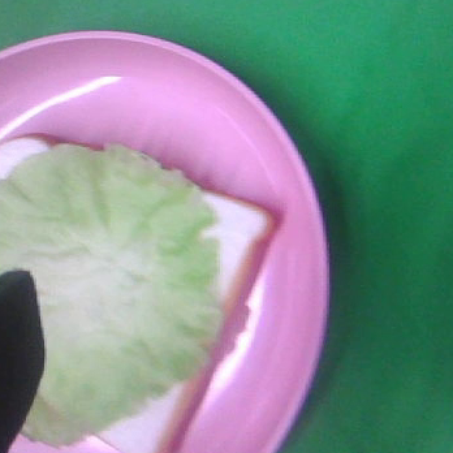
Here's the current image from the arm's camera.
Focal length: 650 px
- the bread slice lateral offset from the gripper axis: Left by 5.0 centimeters
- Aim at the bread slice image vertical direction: Down
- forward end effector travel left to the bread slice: 9.3 centimeters
